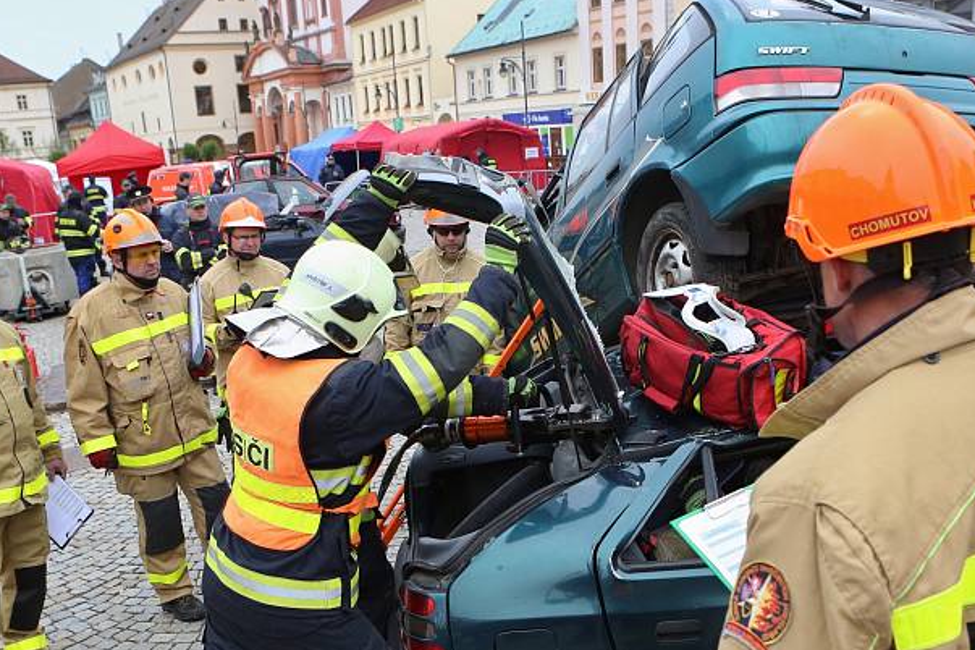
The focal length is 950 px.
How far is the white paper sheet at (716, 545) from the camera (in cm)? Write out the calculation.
Endpoints: (731, 492), (731, 591)
Real size ≈ 24.7 cm
Apparent size = 591 - 492 = 99 px
Depth = focal length · real size / apparent size = 950 · 24.7 / 99 = 237.0 cm
